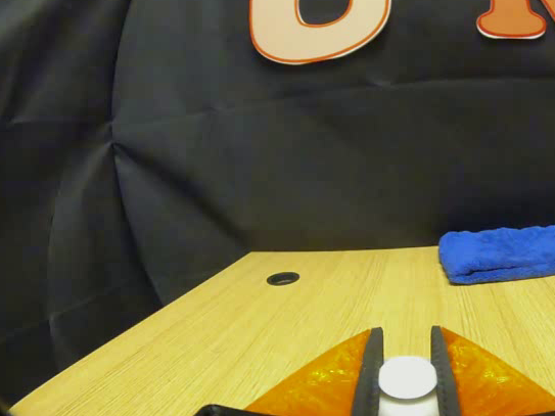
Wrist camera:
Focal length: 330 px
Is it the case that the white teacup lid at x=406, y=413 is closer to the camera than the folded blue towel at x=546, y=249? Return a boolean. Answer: true
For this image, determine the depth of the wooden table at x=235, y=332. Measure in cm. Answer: 37.8
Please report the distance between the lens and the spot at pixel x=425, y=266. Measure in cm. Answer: 48.5
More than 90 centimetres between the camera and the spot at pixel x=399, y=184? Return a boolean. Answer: false
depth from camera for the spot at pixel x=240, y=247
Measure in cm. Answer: 74.0
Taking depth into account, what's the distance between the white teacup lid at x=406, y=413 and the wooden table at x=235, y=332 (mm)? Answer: 324
